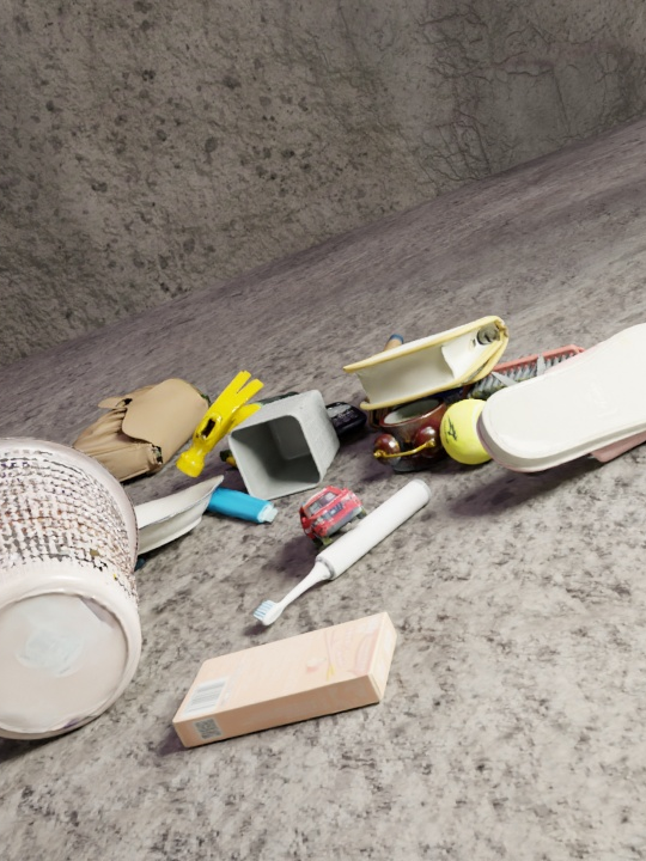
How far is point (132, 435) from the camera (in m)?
1.489
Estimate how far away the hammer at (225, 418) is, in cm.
137.1
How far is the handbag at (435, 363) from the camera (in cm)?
122.8
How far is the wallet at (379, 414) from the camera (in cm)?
135.0
